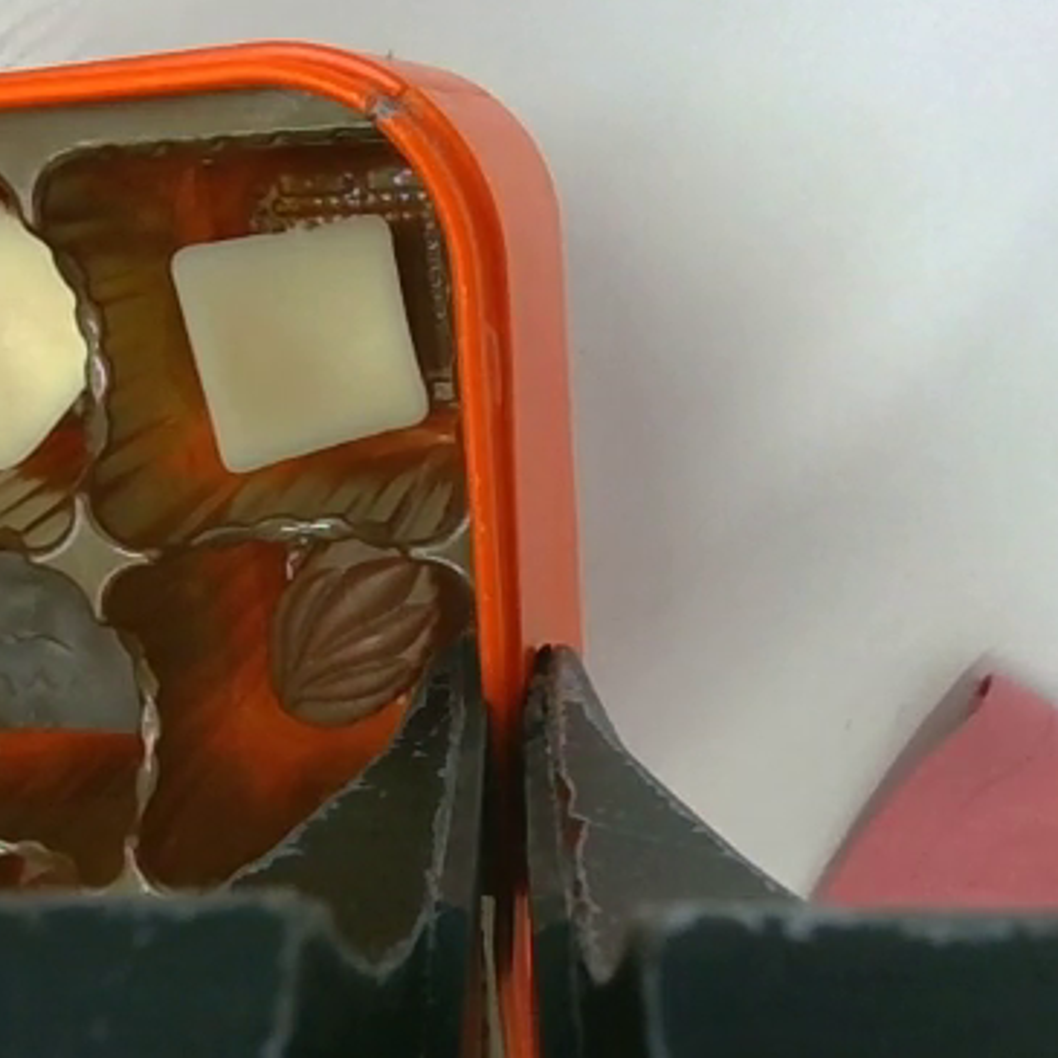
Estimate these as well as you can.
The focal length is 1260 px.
**Question:** Right or left: which direction should I push the white square to close its gap with the photo's centre line?
**Answer:** Right.

**Question:** To spot the white square near the beginning of an edge-to-edge sweep of the photo, should the sweep begin at the left or right edge?
**Answer:** Left.

